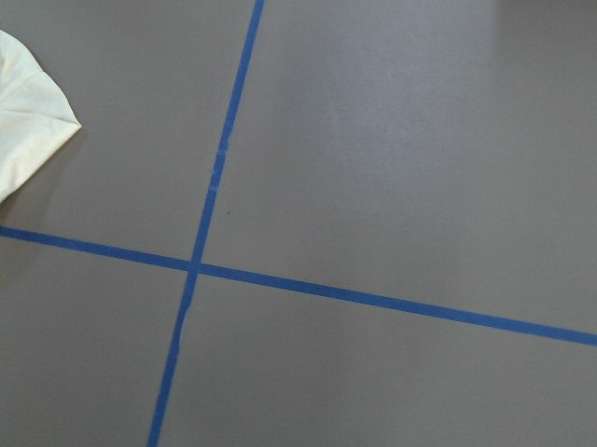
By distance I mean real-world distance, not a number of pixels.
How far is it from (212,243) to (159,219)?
0.06 meters

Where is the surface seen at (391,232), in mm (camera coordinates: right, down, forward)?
(83, 9, 390)

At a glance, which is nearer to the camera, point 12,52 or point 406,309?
point 406,309

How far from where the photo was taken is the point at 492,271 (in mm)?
371

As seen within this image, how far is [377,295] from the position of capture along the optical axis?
1.242 feet

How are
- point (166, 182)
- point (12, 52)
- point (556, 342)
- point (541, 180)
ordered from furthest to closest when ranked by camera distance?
point (12, 52) → point (166, 182) → point (541, 180) → point (556, 342)

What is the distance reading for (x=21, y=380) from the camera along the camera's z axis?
401 mm

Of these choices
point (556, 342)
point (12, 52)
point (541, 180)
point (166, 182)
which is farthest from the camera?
point (12, 52)

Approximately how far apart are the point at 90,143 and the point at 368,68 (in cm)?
29.9

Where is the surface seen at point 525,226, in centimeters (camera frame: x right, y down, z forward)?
(19.7, 0.4, 37.7)

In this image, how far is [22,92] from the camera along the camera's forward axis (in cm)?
48.2

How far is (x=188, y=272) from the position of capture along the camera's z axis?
40.5cm

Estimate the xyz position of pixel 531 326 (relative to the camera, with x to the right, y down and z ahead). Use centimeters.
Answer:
(19.2, 8.7, 35.7)

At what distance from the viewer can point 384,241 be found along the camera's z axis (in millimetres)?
389

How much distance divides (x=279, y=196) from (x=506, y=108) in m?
0.23

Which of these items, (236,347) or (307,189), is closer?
(236,347)

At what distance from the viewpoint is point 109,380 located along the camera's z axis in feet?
1.28

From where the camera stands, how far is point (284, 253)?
1.306 feet

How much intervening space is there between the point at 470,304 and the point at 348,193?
14.4 cm

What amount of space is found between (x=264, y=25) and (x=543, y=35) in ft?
0.92

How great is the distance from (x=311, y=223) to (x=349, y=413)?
167 millimetres

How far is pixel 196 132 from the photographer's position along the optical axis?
0.44 metres
